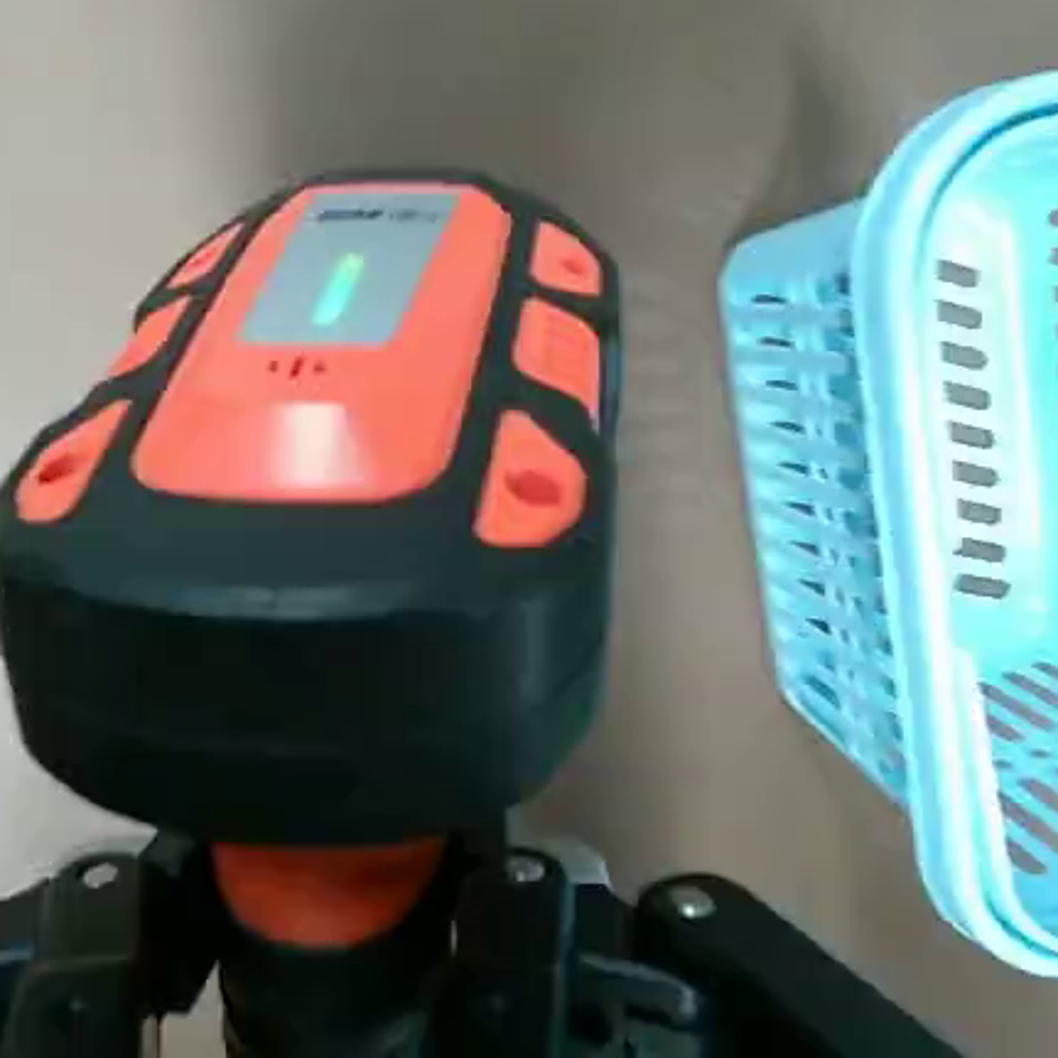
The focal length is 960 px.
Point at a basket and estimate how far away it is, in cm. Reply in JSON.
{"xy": [961, 344], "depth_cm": 49.9}
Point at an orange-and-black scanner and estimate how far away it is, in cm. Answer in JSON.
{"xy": [300, 560], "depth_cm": 7.9}
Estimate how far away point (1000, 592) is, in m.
0.526
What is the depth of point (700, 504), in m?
0.487
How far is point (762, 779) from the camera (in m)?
0.519
